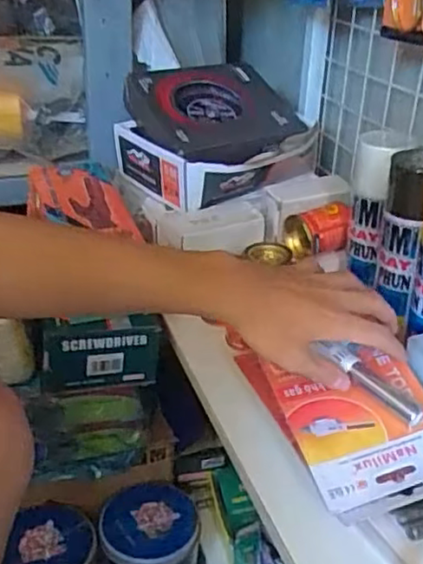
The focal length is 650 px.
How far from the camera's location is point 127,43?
0.854 meters

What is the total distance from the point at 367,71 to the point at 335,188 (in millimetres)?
156

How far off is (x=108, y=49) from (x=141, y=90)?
6.5 cm

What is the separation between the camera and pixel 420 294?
62.1cm

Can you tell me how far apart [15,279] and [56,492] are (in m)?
0.456

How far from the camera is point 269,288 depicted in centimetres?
49.5

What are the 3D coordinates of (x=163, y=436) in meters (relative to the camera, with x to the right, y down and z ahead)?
(-0.057, 0.187, 0.785)

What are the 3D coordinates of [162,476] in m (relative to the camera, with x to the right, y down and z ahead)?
(-0.060, 0.245, 0.813)

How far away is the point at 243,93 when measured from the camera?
2.891 ft

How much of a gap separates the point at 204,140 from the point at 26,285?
17.29 inches

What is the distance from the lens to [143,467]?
2.606ft

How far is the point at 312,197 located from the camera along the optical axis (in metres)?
0.797

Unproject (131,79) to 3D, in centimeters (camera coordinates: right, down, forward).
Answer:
(-10.4, -26.7, 87.0)

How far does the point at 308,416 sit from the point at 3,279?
11.07 inches

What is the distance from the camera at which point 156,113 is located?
2.810ft

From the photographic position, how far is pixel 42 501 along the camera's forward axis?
0.778m

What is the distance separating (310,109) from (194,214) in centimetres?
31.3

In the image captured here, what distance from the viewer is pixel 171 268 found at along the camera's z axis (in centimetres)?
45.7
